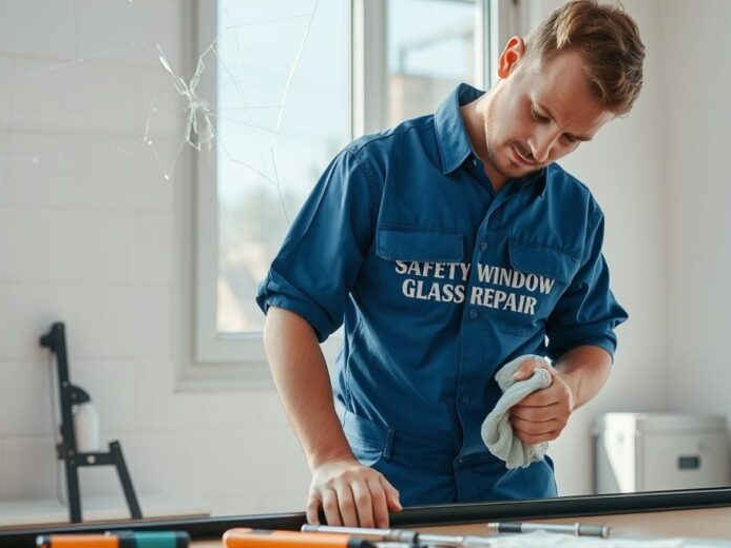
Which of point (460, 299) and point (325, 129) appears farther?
point (325, 129)

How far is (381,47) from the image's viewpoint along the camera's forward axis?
3.18 m

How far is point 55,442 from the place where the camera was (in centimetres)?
273

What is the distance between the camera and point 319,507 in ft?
3.66

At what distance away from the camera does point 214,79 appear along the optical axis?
2941 millimetres

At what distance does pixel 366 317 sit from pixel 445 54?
1.92 metres

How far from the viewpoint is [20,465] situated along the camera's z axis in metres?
2.71

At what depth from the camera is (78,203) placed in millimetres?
2787

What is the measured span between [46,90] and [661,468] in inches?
72.1

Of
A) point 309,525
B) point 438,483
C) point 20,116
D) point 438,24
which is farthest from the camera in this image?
point 438,24

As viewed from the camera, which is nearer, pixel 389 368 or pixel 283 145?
pixel 389 368

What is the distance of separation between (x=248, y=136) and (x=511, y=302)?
5.05 ft

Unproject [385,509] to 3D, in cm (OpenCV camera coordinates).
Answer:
(2, 22, 108)

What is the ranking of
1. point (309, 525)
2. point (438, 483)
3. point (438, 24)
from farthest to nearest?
point (438, 24) → point (438, 483) → point (309, 525)

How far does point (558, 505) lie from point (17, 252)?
184 centimetres

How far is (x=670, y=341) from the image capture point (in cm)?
352

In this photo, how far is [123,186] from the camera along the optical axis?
9.27 ft

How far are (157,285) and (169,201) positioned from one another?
20 cm

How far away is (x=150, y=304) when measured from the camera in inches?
112

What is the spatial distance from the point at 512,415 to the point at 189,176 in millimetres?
1748

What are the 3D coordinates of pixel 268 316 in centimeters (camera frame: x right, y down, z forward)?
(-12, 5, 144)

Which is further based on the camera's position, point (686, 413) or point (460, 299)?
point (686, 413)

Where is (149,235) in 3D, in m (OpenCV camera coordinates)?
(-0.51, -0.09, 2.85)
